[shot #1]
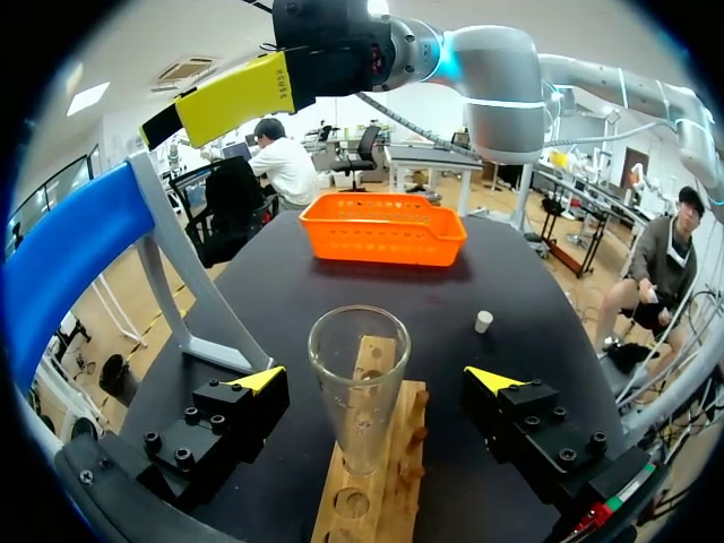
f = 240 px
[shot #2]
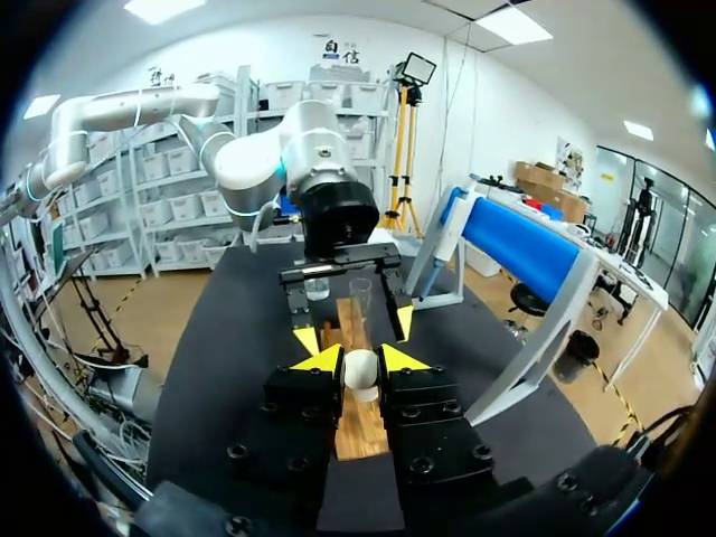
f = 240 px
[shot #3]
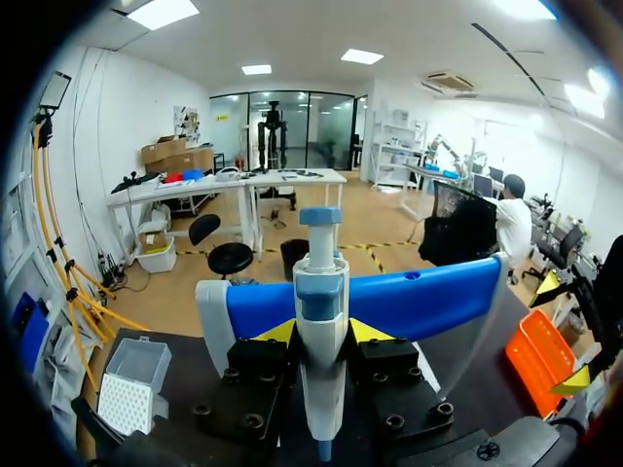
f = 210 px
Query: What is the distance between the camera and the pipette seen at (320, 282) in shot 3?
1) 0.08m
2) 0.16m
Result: 1
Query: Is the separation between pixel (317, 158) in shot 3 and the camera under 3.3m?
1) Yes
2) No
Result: 2
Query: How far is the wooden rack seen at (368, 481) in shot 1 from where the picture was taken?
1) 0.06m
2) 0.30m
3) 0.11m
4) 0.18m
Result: 3
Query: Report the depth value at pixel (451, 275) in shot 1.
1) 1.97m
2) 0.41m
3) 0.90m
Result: 2
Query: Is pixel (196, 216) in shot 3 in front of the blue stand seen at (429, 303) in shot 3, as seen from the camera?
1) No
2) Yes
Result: 1
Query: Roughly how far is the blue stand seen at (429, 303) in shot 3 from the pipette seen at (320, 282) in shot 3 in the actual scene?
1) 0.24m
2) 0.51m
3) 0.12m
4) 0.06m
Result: 3
